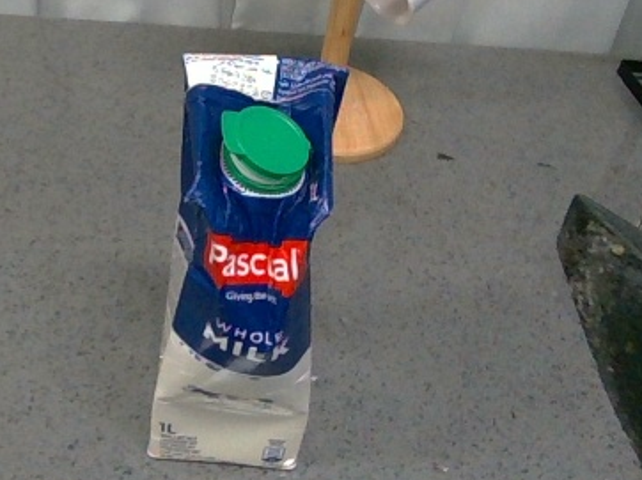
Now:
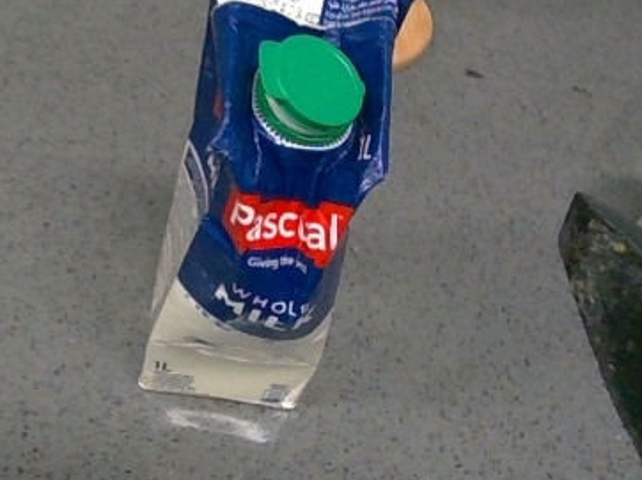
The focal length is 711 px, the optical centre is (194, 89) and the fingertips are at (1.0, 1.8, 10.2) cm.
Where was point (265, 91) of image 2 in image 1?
[228, 150]
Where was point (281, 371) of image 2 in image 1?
[275, 423]
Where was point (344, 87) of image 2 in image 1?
[293, 144]
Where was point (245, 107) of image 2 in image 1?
[214, 165]
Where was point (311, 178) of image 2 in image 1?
[273, 221]
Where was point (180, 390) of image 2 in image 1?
[185, 455]
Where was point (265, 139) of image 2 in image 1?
[232, 190]
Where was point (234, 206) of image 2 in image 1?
[211, 247]
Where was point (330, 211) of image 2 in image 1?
[290, 246]
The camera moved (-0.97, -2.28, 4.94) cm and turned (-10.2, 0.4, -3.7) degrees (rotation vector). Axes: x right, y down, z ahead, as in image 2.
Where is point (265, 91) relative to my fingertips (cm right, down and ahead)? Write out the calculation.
Same point in image 1: (228, 150)
Lens distortion: small
Without the rotation = (228, 150) rotated by (10.2, -0.4, 3.7) degrees = (223, 25)
Disparity in y = 25 − 91 = -66 px
Pixels from centre = 25 − 89 = -64 px
Depth = (focal length × move down − pixels from centre × move ahead) / disparity = (711 × (-2.28) − (-64) × 4.94) / (-66) = (-1621.08 − (-316.16)) / (-66) = -1304.92 / (-66) = 19.8 cm
Right of the camera = (x − centre x) × depth / focal length = (265 − 194) × 19.8 / 711 = 2.0 cm
Down from the camera = (y − centre y) × depth / focal length = (91 − 89) × 19.8 / 711 = 0.1 cm
Offset = (right, down, depth) − fingertips = (2.0, 0.1, 19.8) − (1.0, 1.8, 10.2) = (1.0, -1.7, 9.6) cm
Between the fingers? no
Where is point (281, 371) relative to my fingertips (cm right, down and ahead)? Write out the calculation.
Same point in image 1: (275, 423)
Lens distortion: small
Without the rotation = (275, 423) rotated by (10.2, -0.4, 3.7) degrees = (249, 283)
Disparity in y = 283 − 371 = -88 px
Pixels from centre = 283 − 89 = 194 px
Depth = (focal length × move down − pixels from centre × move ahead) / disparity = (711 × (-2.28) − 194 × 4.94) / (-88) = (-1621.08 − 958.36) / (-88) = -2579.44 / (-88) = 29.3 cm
Right of the camera = (x − centre x) × depth / focal length = (281 − 194) × 29.3 / 711 = 3.6 cm
Down from the camera = (y − centre y) × depth / focal length = (371 − 89) × 29.3 / 711 = 11.6 cm
Offset = (right, down, depth) − fingertips = (3.6, 11.6, 29.3) − (1.0, 1.8, 10.2) = (2.6, 9.8, 19.1) cm
Between the fingers? no
